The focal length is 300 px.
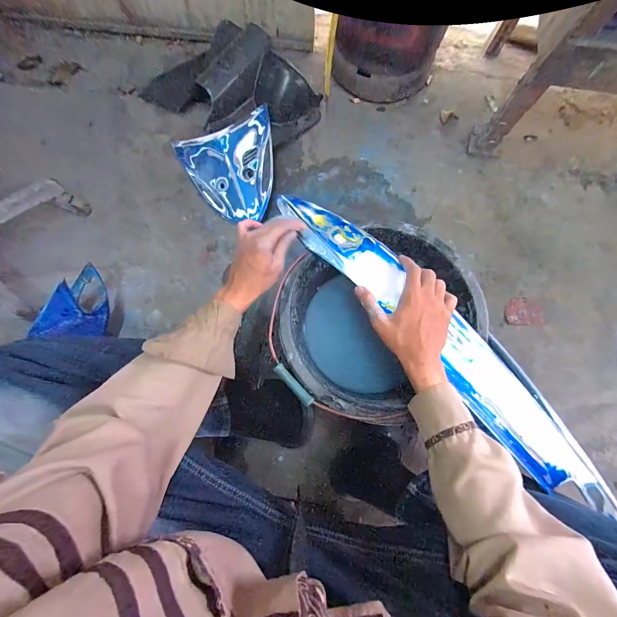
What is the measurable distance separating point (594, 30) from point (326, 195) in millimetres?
591

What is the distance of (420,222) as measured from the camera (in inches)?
32.44

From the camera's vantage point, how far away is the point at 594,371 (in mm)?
707

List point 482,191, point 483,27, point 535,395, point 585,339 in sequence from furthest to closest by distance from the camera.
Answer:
point 483,27 > point 482,191 > point 585,339 > point 535,395

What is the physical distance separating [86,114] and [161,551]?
3.846 feet

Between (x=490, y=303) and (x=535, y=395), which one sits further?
(x=490, y=303)

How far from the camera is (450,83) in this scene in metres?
0.900

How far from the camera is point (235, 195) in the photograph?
0.768m

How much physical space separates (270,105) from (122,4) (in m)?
0.662

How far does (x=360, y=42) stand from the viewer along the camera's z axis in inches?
31.37

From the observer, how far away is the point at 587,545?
0.971ft

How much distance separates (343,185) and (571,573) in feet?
2.647

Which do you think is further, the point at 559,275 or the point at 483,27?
the point at 483,27

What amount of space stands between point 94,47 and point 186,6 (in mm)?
371

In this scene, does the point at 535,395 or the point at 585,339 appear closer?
the point at 535,395

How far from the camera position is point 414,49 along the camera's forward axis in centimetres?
79.1

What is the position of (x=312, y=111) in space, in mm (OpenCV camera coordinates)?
(11, -568, 873)

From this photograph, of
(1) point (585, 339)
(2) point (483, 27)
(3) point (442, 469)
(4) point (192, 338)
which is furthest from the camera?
(2) point (483, 27)

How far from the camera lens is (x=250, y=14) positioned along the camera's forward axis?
88.8 cm

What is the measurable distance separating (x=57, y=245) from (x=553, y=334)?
4.059 ft

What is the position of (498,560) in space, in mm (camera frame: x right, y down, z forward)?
(179, 237, 285)

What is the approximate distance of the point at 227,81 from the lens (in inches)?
31.48

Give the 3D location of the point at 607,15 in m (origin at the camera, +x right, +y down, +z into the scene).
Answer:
(0.543, -0.532, 0.550)
